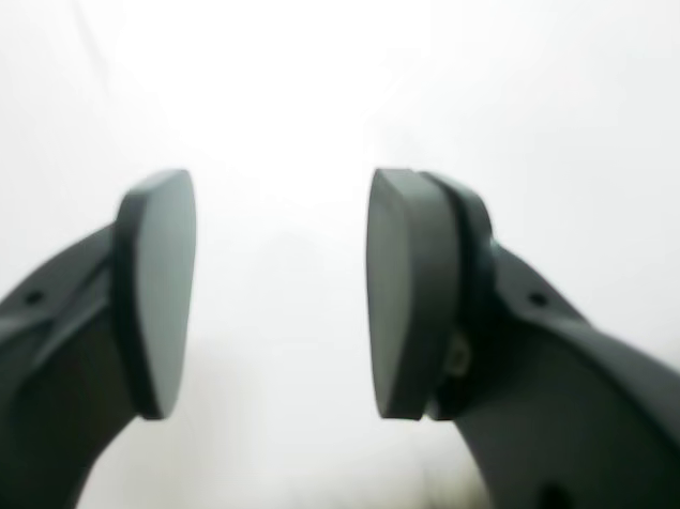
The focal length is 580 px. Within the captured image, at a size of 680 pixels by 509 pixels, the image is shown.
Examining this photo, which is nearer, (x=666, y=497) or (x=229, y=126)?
(x=666, y=497)

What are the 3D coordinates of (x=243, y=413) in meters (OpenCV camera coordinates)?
(-0.030, 0.049, 0.177)

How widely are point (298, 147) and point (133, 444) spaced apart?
10.7cm

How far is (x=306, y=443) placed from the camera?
0.18 meters

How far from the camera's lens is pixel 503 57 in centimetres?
19.5

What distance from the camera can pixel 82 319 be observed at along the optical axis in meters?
0.08

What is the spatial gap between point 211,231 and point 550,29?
0.13 metres

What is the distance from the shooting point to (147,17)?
19.8cm

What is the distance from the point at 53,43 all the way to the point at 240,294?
4.44 inches

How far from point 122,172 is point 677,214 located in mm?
176

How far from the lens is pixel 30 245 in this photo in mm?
183

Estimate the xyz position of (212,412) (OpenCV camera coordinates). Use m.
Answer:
(-0.039, 0.048, 0.176)

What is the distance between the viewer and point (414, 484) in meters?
0.18

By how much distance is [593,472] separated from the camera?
0.07 metres

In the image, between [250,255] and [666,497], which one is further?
[250,255]

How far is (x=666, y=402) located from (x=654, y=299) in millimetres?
135

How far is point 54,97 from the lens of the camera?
19.0 cm

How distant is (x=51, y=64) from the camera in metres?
0.19

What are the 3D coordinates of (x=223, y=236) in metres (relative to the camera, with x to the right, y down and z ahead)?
(-0.037, -0.006, 0.182)

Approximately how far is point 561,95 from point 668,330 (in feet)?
0.26
